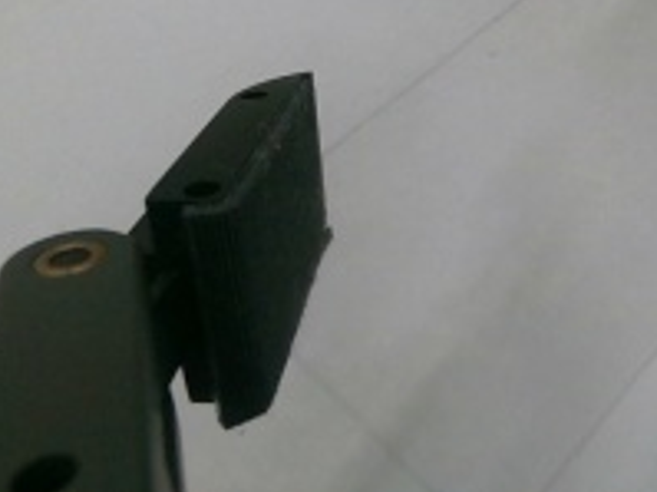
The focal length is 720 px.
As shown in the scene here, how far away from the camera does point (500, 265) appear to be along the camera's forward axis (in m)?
0.163

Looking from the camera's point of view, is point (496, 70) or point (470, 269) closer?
point (470, 269)

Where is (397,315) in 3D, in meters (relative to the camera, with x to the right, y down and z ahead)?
(0.016, 0.015, 0.162)

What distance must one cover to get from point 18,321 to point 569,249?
122 mm

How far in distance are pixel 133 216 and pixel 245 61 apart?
5.4cm

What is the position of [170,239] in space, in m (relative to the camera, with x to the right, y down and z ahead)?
(-0.017, -0.001, 0.085)

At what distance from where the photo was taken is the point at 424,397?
0.152 m

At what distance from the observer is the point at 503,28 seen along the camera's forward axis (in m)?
0.196

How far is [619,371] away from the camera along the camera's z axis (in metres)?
0.146

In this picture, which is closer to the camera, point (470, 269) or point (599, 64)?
point (470, 269)

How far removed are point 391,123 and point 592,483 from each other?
0.100 meters

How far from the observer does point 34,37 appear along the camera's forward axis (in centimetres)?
22.2

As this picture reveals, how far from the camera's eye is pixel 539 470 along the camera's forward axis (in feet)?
0.460

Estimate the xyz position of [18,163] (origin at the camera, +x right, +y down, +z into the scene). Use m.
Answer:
(-0.078, -0.022, 0.201)

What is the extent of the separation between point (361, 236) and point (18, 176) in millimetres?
90

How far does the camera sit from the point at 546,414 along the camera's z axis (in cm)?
14.5

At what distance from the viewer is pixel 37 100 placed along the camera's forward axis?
0.690 feet

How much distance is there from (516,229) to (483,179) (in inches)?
0.64

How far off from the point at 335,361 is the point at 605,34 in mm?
118

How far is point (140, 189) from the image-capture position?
0.624 feet

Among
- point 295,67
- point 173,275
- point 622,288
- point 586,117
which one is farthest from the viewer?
point 295,67

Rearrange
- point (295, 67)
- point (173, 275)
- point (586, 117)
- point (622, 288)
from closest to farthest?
point (173, 275) < point (622, 288) < point (586, 117) < point (295, 67)

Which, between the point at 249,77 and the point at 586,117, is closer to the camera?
the point at 586,117
